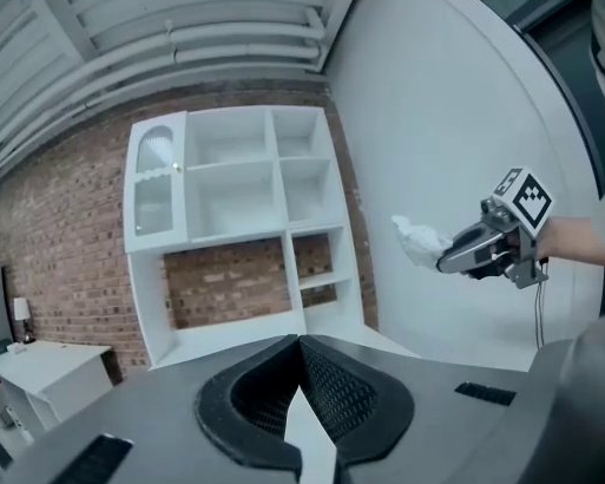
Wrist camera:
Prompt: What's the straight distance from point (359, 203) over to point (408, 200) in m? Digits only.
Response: 0.382

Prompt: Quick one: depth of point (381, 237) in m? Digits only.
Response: 1.097

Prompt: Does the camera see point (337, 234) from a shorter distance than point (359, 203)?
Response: yep

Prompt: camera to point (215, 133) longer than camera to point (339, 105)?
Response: nope

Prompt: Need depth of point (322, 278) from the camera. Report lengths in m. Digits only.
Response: 0.875

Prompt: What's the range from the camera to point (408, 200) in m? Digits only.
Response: 0.876

